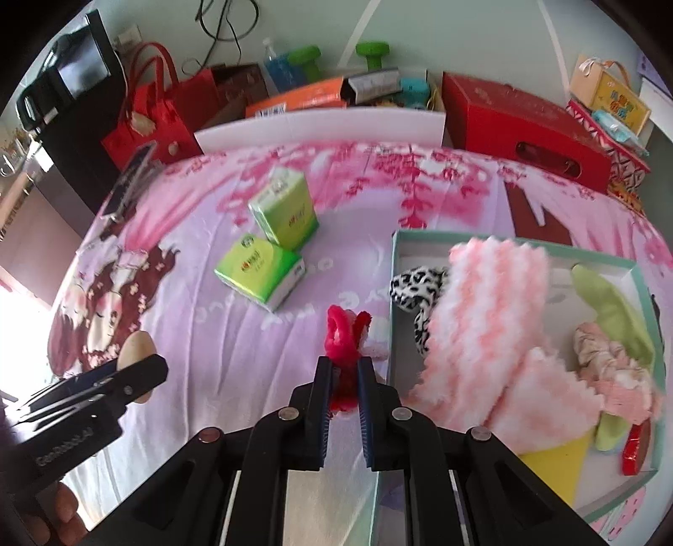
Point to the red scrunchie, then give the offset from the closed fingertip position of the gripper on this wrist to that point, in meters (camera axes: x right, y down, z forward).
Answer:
(344,360), offset (0.000, -0.005, -0.004)

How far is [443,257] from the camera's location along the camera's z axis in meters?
0.200

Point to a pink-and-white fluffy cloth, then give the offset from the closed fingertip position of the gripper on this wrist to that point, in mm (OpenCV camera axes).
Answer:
(483, 318), offset (66, -26, -20)

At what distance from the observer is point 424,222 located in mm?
223

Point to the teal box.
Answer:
(397, 268)

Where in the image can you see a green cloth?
[610, 311]

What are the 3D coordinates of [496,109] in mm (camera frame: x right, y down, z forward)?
(241, -290, 266)

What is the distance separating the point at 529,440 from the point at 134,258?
41.8cm

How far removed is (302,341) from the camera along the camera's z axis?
18.4 cm

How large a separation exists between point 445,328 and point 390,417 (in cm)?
6.1

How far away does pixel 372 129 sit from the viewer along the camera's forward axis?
0.987 feet

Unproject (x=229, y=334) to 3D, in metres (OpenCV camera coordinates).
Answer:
(-0.090, 0.031, 0.193)

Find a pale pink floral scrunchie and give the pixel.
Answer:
(605, 356)

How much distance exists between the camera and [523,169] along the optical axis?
250mm

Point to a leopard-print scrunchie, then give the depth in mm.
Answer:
(414, 290), 134 mm

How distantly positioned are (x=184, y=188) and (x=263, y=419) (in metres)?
0.365

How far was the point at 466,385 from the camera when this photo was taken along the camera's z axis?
106 mm

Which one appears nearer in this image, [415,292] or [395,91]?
[415,292]

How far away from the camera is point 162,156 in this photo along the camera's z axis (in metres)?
0.379

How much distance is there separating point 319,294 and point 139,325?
0.194m

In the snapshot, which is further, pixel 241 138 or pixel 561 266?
pixel 241 138

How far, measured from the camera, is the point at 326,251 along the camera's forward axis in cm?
22.1

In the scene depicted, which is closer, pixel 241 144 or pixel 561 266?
pixel 561 266
